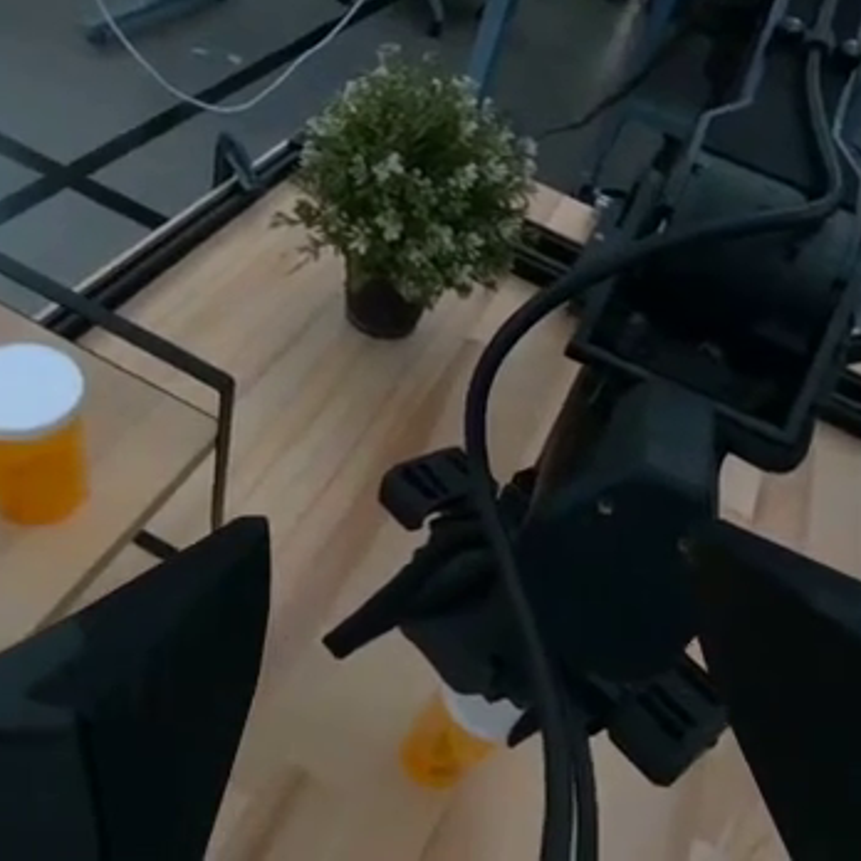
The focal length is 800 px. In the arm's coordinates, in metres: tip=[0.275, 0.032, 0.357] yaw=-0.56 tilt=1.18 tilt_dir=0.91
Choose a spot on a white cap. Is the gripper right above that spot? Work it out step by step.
White cap: pixel (21, 382)
Where the gripper would land: below the image
Gap right in the image ≈ -0.130 m
Gap up in the image ≈ 0.162 m
Image right, in the arm's axes = (cos(yaw), sin(yaw)) = (cos(-0.56), sin(-0.56)) = (0.847, -0.531)
Image up, in the arm's axes = (-sin(yaw), cos(yaw)) = (0.531, 0.847)
Move = gap right · image right + gap up · image up = -0.130 · (0.847, -0.531) + 0.162 · (0.531, 0.847) = (-0.024, 0.206) m
Goal = tip + move = (0.275, 0.032) + (-0.024, 0.206) = (0.251, 0.238) m
Distance to move = √((-0.024)² + 0.206²) = 0.207 m
Lined up (within 0.02 m)? 0.207 ≥ 0.02, so no
